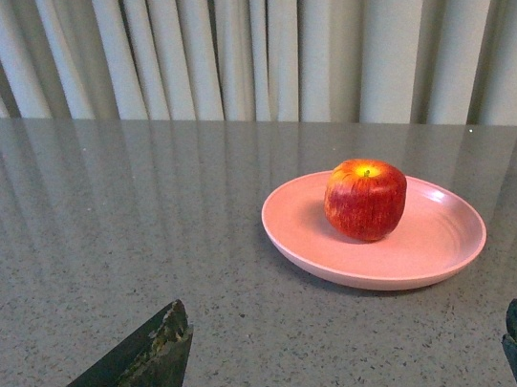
The gap from the gripper tips to the apple is around 8.5 inches.
The plate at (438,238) lies at roughly 13.7 inches from the camera.
The lateral move that lines the hand up with the plate is 4.4 inches right.
